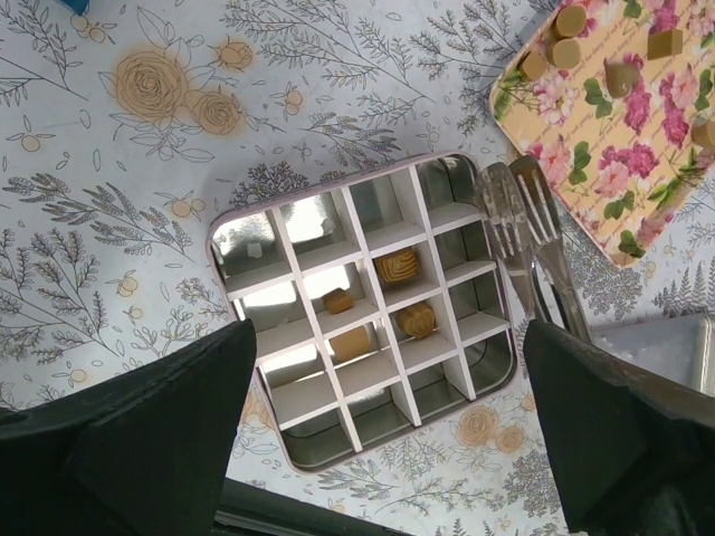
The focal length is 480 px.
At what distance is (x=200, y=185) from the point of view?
12.94 inches

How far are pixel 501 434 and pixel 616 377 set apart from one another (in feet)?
1.224

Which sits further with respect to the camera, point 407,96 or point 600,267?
point 600,267

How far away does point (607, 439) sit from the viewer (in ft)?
0.292

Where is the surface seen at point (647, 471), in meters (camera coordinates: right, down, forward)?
(0.048, 0.034, 0.074)

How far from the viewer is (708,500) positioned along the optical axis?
0.194 feet

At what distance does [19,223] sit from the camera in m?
0.308

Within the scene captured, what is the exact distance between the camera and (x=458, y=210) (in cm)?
34.0

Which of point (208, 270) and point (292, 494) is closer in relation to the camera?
point (208, 270)

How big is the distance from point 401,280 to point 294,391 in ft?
0.364

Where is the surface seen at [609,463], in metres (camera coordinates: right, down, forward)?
(0.048, 0.038, 0.088)

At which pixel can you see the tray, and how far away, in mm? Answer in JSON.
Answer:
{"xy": [647, 145], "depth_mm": 409}

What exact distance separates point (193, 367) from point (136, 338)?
0.255 meters

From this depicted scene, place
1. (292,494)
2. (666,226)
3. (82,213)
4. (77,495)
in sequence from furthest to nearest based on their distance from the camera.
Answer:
1. (666,226)
2. (292,494)
3. (82,213)
4. (77,495)

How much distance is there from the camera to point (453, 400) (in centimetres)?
35.5

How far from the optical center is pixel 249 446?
1.213ft

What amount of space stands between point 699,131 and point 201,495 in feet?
1.621

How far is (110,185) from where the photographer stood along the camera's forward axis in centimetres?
31.6
